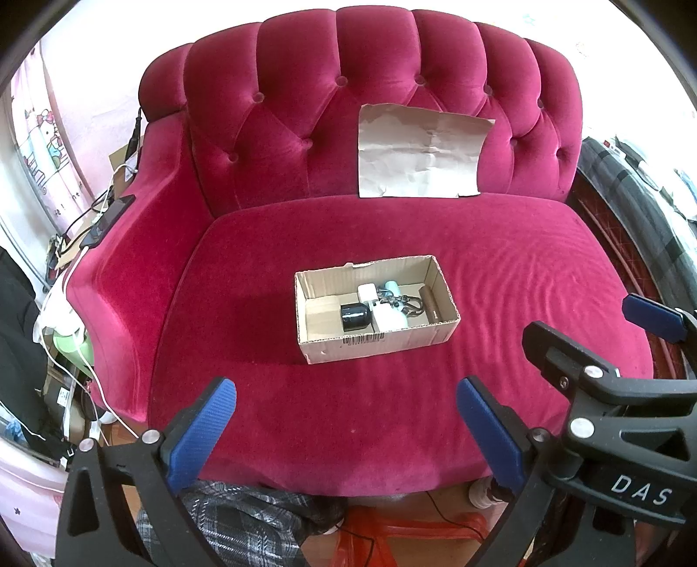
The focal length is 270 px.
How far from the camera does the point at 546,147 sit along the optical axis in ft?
1.619

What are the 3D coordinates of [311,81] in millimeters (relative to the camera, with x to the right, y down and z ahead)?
(-73, -476, 437)

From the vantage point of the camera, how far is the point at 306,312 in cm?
42.2

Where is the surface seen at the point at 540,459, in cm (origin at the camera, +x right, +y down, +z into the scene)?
(5.7, 4.6, 5.3)

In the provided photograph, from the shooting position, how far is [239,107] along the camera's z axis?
45.8 centimetres

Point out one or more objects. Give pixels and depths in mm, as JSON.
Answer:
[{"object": "open brown cardboard box", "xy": [377, 308], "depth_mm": 376}, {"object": "crimson tufted velvet sofa", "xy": [501, 279], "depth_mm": 440}, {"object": "pale teal tube", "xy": [393, 286], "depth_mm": 416}, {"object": "black glossy cylinder", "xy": [355, 316], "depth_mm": 379}, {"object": "creased tan paper sheet", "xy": [418, 151], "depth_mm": 535}]

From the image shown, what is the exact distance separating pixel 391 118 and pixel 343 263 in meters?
0.327

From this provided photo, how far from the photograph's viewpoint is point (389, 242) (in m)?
0.503

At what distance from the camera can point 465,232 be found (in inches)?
20.02

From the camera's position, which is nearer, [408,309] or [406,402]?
[406,402]

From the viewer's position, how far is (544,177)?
556mm

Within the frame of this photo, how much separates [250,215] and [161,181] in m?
0.234

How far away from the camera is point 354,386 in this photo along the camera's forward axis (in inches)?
13.94

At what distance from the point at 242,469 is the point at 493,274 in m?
0.526

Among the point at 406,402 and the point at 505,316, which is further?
the point at 505,316

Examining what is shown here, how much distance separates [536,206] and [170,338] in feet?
2.988

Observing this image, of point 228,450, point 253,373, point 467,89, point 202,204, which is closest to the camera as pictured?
point 228,450

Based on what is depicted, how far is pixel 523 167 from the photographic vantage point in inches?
21.55
